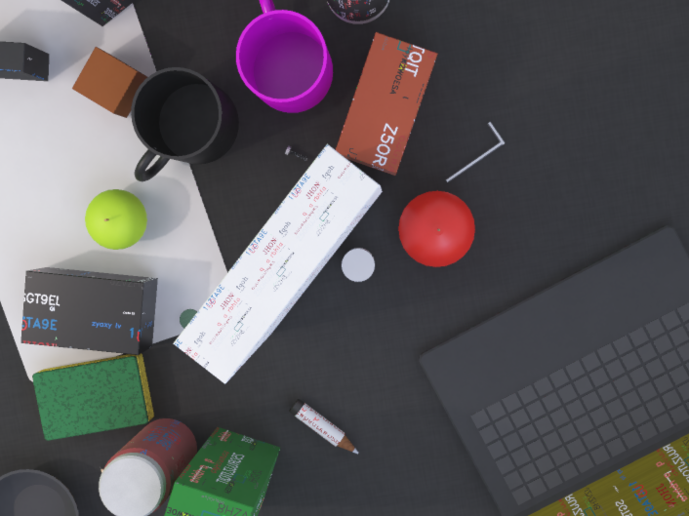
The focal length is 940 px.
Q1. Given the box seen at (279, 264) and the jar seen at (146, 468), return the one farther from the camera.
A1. jar

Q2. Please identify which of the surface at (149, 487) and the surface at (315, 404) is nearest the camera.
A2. surface at (149, 487)

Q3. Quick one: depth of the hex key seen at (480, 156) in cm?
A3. 100.0

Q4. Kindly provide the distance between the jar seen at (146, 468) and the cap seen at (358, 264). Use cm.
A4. 29.8

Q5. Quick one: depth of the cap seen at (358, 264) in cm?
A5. 99.2

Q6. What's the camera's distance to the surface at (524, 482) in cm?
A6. 100.9

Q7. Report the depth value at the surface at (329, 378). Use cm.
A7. 102.5

